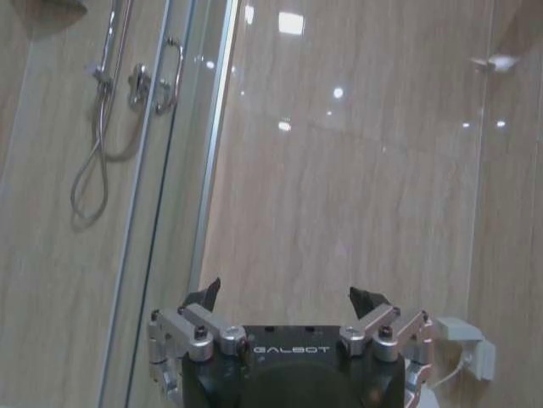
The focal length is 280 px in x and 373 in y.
Measured in 3D, the distance from the spot at pixel 344,140 to the spot at pixel 493,89 is 24in.
The actual distance between the spot at pixel 198,36 and the spot at pixel 306,308 is close to 32in.
The camera depth at the spot at pixel 80,205 is 42in.
